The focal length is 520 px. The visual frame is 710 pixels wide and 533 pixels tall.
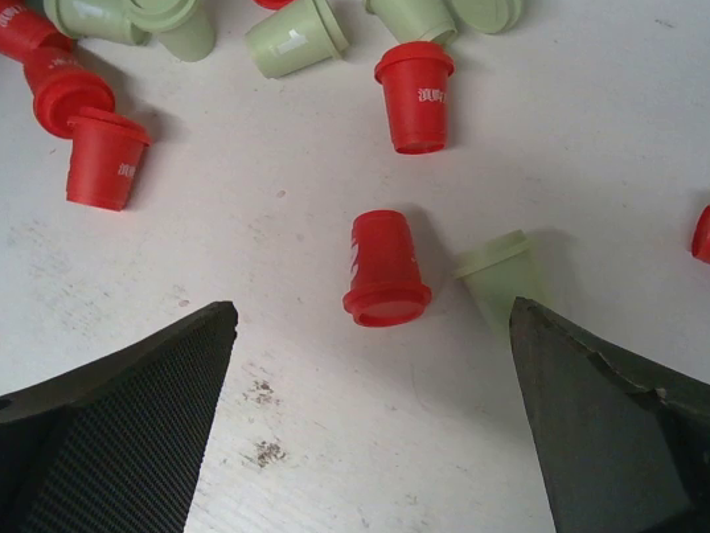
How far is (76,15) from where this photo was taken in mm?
258

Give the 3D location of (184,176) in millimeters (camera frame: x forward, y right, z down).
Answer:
(258, -84, -44)

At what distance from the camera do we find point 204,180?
25.6cm

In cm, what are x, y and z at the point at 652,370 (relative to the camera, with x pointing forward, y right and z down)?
(9.0, 5.3, 1.8)

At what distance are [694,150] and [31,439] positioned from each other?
26.5 cm

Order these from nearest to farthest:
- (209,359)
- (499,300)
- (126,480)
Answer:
1. (126,480)
2. (209,359)
3. (499,300)

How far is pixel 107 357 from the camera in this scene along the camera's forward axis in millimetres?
104

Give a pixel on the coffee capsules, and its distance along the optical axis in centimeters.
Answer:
[382,270], 20.6 centimeters

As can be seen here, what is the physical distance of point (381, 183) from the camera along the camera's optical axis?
244 mm

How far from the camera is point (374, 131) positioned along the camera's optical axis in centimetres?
25.0

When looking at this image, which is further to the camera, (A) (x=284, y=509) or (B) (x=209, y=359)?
(A) (x=284, y=509)

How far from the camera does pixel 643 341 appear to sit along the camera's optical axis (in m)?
0.216

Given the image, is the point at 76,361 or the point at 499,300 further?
the point at 76,361

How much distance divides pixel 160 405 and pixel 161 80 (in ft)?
0.715

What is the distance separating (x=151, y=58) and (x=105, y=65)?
2.6 centimetres

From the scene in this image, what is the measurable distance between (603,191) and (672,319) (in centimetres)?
6.3

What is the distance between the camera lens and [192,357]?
12.1 centimetres

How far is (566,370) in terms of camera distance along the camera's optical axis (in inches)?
4.20
